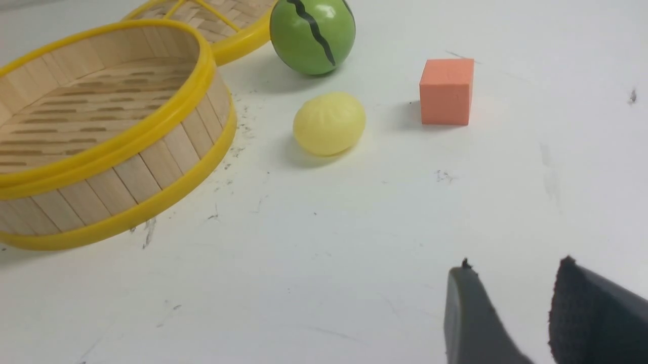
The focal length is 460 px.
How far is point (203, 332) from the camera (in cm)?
25.2
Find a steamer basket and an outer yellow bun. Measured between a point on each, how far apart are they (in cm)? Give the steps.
Steamer basket: at (118, 117), depth ≈ 38.4 cm
Outer yellow bun: at (329, 118), depth ≈ 31.0 cm
Offset across the image ≈ 17.7 cm
Depth offset = 38.4 − 31.0 = 7.4 cm
Straight-line distance = √(offset across the image² + depth offset²) = √(17.7² + 7.4²) = 19.2 cm
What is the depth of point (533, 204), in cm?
26.2
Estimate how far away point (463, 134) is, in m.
0.317
